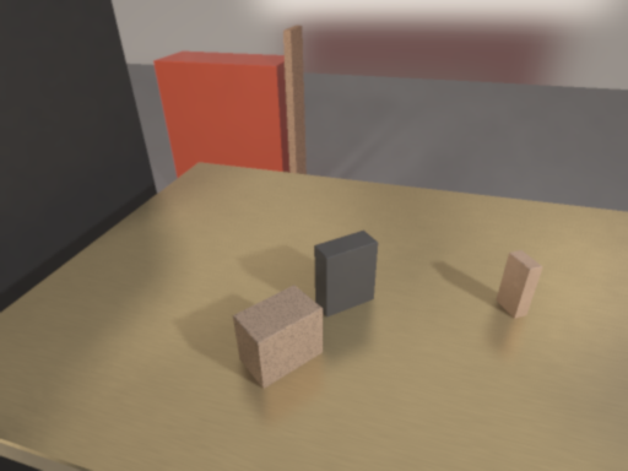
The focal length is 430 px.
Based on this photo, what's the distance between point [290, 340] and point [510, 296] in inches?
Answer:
10.1 inches
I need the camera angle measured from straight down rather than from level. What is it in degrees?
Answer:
57°
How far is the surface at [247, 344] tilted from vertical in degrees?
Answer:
0°
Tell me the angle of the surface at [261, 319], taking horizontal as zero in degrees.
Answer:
0°
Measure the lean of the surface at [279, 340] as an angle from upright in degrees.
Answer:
1°
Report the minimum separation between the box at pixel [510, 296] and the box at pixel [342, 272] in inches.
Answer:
5.6 inches
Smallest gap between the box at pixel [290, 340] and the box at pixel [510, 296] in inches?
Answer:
8.6 inches
